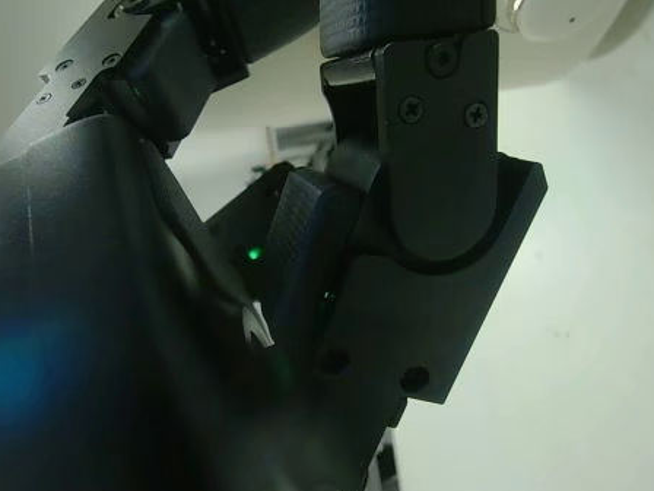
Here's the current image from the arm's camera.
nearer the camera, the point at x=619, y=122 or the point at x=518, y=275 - the point at x=619, y=122
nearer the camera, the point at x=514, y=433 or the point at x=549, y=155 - the point at x=549, y=155
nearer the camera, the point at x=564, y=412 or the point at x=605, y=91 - the point at x=605, y=91
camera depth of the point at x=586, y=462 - 22 cm
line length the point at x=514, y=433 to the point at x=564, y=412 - 6 cm
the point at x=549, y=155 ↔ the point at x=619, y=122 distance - 4 cm
